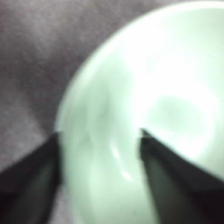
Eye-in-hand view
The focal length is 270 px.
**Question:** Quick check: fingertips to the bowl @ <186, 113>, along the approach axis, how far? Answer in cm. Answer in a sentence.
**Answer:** Along where the gripper points, the separation between its tips and the bowl @ <186, 113> is 7.0 cm.

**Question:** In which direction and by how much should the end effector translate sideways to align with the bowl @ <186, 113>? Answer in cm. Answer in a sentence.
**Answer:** I need to move sideways to line up with the bowl @ <186, 113>, and the move is 6.5 cm right.

